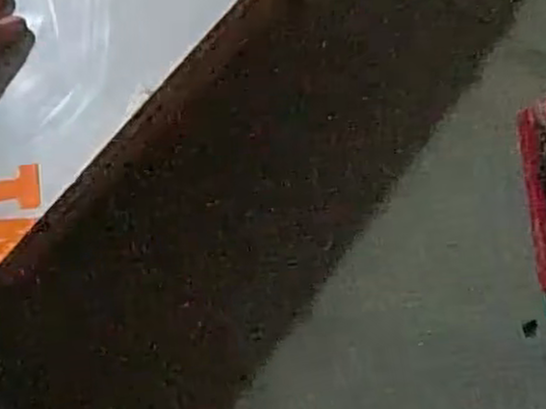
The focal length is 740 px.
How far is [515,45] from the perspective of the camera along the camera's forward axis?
1.704 feet

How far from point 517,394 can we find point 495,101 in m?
0.192

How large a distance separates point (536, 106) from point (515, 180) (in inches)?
2.16

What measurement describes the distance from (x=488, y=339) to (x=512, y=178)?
10.4 centimetres

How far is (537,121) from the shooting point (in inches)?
18.91

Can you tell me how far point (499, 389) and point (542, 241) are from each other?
94 mm

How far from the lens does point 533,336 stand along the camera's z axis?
1.419 feet

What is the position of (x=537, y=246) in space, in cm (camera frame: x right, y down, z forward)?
(16.1, 2.6, 44.9)

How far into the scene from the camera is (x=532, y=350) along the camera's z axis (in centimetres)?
43.0

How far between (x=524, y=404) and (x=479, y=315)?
0.056 metres

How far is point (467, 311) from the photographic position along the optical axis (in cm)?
44.2

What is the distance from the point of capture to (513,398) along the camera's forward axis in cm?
42.5

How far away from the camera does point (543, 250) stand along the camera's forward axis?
44.8cm

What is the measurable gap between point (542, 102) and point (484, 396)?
7.65 inches

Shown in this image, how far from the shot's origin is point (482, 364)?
432 millimetres

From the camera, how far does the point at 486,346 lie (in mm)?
435

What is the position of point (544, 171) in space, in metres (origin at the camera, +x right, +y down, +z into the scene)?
(0.171, -0.020, 0.467)

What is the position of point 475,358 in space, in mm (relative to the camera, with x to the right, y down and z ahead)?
(119, 91, 434)
